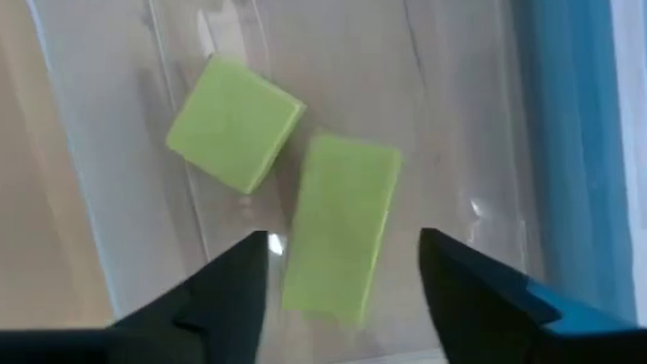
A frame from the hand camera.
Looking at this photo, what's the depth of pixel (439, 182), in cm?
15.8
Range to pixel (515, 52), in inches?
5.9
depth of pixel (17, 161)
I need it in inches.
5.9
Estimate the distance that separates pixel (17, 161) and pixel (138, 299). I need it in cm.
7.2
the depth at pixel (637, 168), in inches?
6.0
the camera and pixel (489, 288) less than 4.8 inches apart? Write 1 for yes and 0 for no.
1
